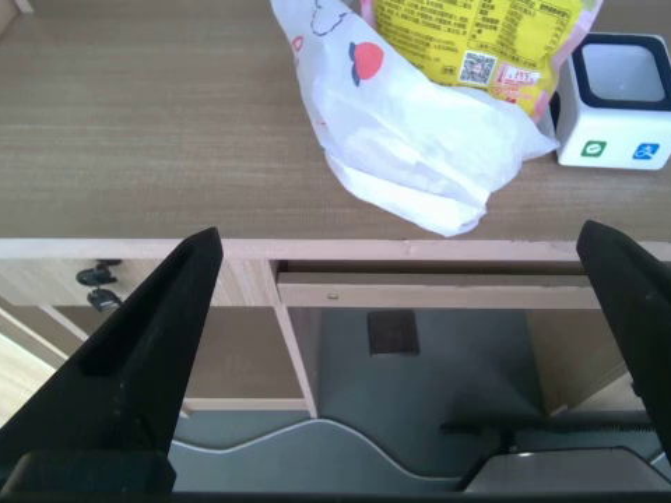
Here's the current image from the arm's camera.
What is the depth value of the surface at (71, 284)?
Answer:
Estimated at 17.0 inches.
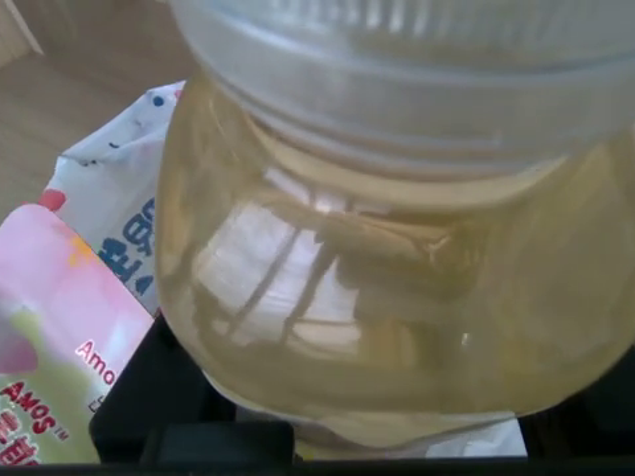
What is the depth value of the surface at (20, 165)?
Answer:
Estimated at 14.4 inches.
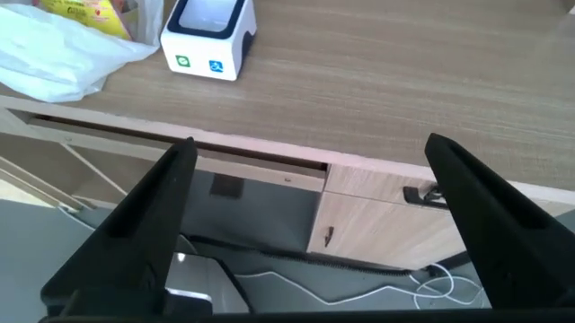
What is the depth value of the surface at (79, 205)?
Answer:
Estimated at 39.1 inches.
